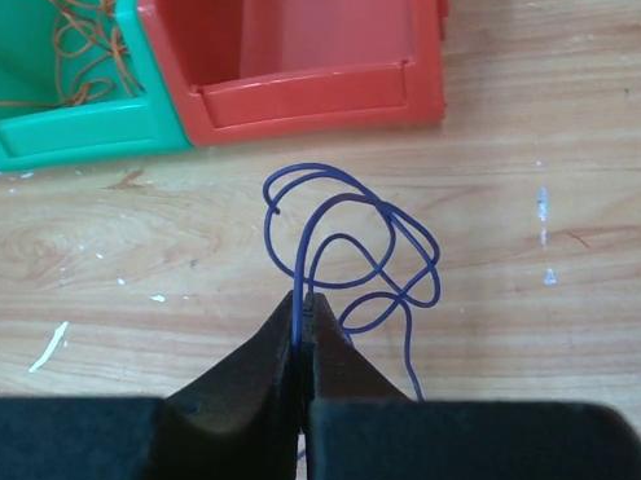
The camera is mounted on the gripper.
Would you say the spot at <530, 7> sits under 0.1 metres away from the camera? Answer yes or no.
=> no
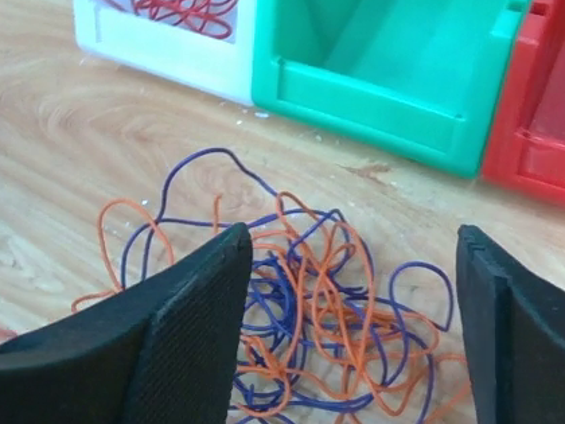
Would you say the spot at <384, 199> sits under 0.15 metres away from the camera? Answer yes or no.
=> no
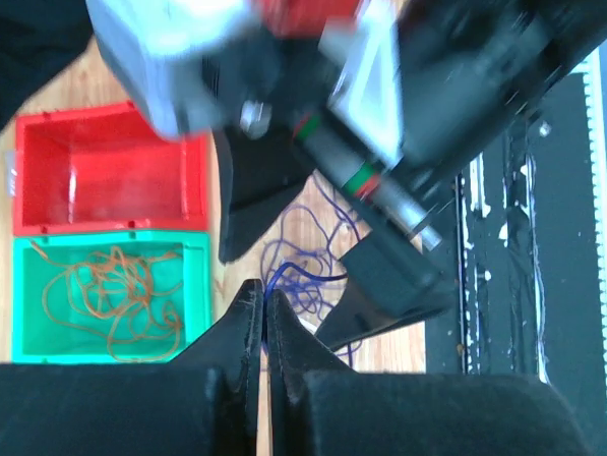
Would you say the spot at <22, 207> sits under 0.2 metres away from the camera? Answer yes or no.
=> no
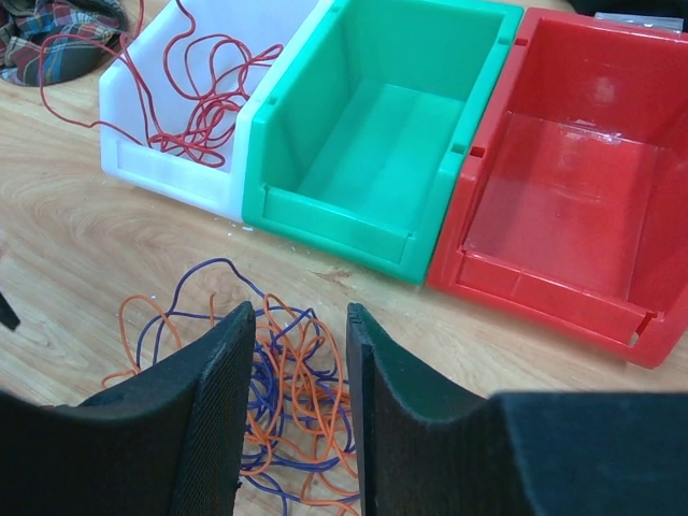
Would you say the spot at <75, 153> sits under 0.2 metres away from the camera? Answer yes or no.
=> no
